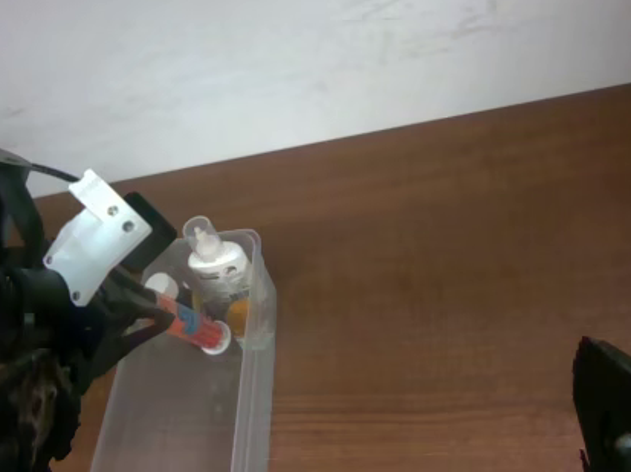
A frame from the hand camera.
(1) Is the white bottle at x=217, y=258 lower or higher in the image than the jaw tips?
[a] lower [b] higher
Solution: [b]
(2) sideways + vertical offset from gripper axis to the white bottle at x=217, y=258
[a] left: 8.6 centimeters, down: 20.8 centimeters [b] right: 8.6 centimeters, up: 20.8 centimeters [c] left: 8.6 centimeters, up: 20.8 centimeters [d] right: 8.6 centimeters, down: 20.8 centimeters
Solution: [a]
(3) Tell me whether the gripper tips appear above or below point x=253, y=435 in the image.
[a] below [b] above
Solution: [b]
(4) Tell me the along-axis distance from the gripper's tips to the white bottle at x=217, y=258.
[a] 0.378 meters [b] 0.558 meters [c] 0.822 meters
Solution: [a]
